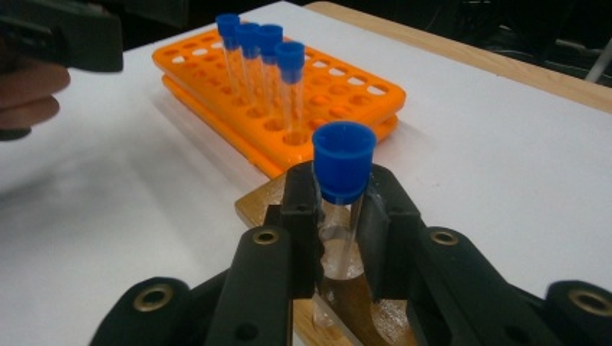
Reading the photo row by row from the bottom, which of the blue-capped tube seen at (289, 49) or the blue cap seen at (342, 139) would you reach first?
the blue cap
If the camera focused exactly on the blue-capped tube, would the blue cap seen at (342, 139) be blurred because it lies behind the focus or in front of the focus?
in front of the focus
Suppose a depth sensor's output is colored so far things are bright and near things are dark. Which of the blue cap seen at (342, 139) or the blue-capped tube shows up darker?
the blue cap
